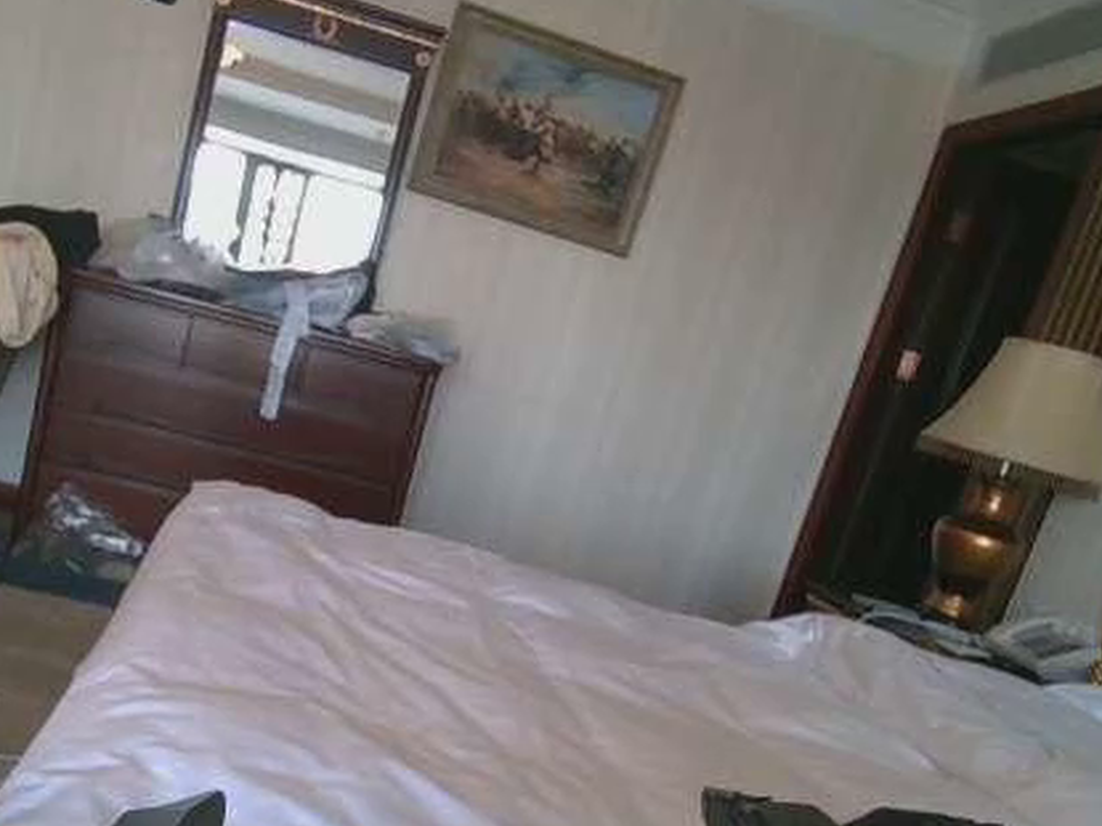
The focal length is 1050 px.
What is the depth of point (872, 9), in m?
3.579
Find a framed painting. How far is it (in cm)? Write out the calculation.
Position in the image: (545, 126)
Edges: (434, 94), (653, 167)
Size in the image = √((653 − 434)² + (167 − 94)²) = 231 px
True size ≈ 80.0 cm
Depth = focal length × true size ÷ size in the image = 1050 × 80.0 ÷ 231 = 363.6 cm
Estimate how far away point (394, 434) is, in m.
3.285
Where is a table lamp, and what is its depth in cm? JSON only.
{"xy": [1028, 423], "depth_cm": 249.2}
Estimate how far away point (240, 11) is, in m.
3.320
